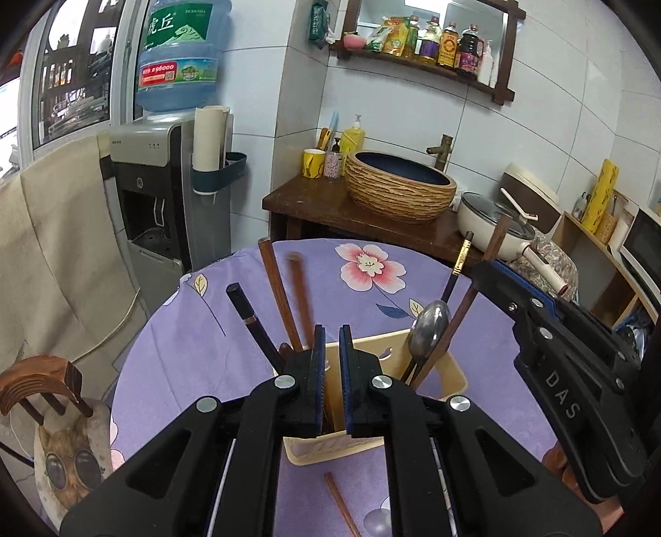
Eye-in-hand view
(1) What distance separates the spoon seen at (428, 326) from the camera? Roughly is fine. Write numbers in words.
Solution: Nineteen centimetres
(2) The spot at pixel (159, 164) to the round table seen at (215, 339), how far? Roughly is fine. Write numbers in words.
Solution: Forty-eight centimetres
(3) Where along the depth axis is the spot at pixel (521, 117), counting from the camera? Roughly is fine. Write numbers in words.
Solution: Seventy-one centimetres
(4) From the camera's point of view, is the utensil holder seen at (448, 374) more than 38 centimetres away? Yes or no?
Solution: No
